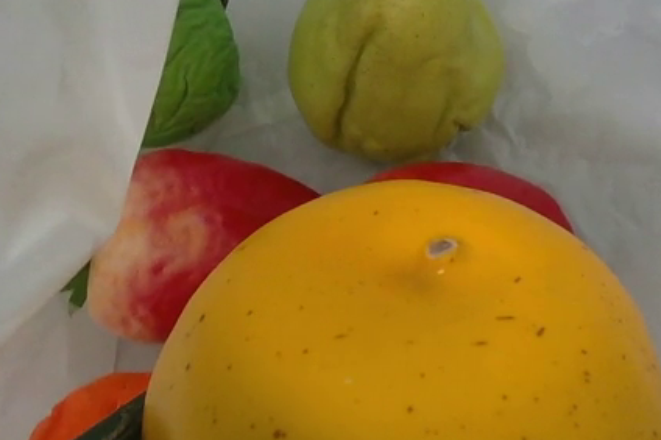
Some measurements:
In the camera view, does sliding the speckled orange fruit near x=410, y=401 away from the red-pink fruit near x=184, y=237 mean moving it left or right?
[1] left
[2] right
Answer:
[2] right
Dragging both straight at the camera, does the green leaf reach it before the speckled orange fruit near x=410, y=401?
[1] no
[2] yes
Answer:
[1] no
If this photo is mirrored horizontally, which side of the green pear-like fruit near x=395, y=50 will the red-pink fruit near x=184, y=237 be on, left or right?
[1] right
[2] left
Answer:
[1] right
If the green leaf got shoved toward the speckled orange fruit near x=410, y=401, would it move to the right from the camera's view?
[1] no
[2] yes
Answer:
[2] yes
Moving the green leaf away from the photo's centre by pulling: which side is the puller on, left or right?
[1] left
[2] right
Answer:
[1] left
